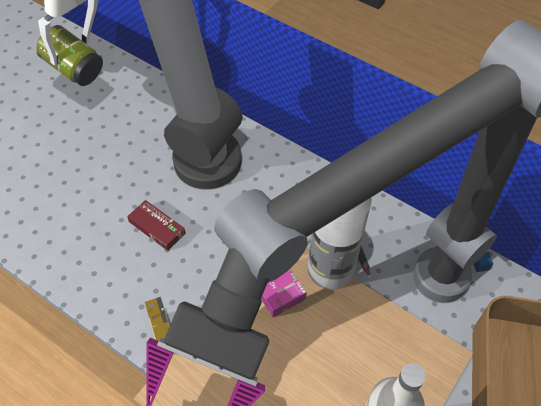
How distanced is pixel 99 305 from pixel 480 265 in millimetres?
702

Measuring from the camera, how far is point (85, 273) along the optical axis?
3.988 feet

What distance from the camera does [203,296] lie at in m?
1.192

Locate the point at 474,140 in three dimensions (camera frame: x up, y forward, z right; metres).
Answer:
(0.120, 1.247, 0.391)

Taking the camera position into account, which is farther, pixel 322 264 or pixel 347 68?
pixel 347 68

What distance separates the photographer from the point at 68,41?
1.293m

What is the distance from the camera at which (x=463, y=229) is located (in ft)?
3.340

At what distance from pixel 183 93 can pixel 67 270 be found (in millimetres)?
399

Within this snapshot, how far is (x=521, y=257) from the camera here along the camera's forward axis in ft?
4.609

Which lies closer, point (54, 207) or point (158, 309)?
point (158, 309)

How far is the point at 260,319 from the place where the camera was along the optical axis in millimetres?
1165

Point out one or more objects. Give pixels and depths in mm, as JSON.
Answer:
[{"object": "box", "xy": [157, 317], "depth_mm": 1091}, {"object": "cube", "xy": [483, 263], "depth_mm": 1207}, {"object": "jar", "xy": [72, 56], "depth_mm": 1283}]

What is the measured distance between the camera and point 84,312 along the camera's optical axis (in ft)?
3.844

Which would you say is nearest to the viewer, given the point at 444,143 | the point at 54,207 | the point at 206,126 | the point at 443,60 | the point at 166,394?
the point at 444,143

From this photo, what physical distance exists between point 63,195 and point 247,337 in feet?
2.266

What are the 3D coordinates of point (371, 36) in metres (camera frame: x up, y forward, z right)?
(0.723, 2.836, 0.441)

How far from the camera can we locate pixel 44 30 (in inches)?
46.73

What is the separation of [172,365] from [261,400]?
0.163 metres
